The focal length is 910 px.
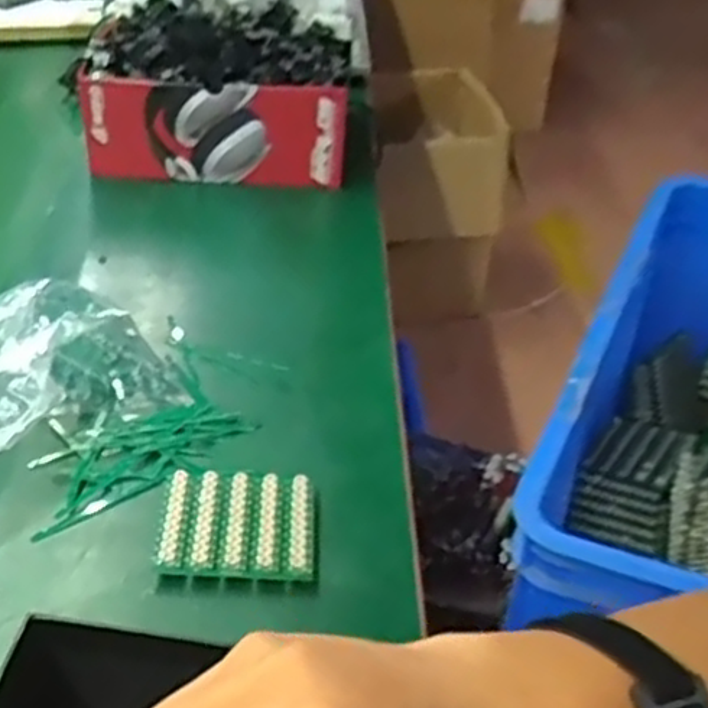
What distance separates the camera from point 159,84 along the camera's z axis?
0.838 m

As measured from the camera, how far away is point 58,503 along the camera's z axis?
1.715 ft

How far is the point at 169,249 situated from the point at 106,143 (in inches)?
6.72

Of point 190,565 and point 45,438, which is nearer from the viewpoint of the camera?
point 190,565

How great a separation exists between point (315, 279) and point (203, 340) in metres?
0.141

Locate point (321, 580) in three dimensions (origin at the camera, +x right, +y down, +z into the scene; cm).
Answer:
(-1.8, 12.4, 49.1)

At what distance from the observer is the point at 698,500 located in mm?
848

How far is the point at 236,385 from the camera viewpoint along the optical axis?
2.059 ft

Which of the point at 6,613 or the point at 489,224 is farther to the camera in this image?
the point at 489,224

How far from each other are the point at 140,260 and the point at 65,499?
28.8cm

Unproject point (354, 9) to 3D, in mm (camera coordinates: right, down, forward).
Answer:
(-8, -410, 1221)

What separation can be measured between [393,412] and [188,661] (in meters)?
0.302

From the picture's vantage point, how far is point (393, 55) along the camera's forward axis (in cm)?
257.9

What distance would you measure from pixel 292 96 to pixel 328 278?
0.564 ft

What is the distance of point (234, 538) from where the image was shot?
49.9 cm

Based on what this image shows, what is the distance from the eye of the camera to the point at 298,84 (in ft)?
2.765

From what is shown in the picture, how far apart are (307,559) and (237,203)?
44.5 centimetres

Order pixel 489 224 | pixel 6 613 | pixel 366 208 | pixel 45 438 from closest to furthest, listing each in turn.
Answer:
pixel 6 613 < pixel 45 438 < pixel 366 208 < pixel 489 224

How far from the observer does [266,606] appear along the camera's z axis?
1.541 feet

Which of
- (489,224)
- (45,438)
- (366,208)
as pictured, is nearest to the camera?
(45,438)

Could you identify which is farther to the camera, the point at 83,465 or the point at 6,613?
the point at 83,465

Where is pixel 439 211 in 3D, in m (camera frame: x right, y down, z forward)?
(0.163, -0.276, 1.971)

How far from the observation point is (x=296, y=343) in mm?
692
